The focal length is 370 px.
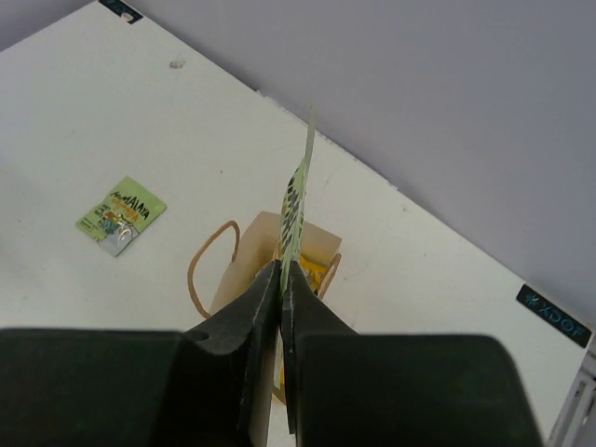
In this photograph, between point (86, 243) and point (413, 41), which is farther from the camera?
point (86, 243)

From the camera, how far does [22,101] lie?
0.646m

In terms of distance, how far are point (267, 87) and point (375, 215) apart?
0.307m

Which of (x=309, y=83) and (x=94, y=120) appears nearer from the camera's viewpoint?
(x=309, y=83)

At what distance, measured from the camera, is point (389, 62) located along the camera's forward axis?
450 millimetres

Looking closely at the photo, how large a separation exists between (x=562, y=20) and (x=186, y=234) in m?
0.499

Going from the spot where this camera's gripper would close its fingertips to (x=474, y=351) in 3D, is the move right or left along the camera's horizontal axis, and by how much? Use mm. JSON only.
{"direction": "right", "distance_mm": 23}

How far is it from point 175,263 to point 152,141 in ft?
0.761

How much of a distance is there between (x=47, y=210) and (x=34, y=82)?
28.5 cm

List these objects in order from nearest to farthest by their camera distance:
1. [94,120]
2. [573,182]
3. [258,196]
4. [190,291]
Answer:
[573,182] < [190,291] < [258,196] < [94,120]

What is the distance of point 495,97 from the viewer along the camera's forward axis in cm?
39.0

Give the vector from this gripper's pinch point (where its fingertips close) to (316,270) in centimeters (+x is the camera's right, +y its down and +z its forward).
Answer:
(2.5, 2.8, 24.4)

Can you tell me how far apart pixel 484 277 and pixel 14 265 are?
691 millimetres

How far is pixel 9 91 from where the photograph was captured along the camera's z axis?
65.4 cm

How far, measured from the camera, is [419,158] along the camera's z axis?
53.3 centimetres

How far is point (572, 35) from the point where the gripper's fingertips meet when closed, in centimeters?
34.1

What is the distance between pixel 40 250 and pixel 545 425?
0.734m

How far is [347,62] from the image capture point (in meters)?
0.495

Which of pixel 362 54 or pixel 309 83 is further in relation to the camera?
pixel 309 83

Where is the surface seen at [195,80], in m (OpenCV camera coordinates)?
(-0.196, -0.282, 0.689)

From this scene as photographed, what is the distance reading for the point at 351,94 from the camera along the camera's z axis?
53.3 cm

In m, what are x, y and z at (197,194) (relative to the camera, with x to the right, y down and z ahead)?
(-0.161, -0.056, 0.583)

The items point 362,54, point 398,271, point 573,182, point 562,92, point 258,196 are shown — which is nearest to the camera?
point 562,92

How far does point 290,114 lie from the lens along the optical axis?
0.664 metres

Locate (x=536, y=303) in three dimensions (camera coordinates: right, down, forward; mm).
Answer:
(355, 110, 537)

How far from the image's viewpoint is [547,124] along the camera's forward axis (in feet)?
1.225

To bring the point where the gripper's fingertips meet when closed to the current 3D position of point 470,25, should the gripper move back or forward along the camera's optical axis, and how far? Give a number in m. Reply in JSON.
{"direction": "forward", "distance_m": 0.207}
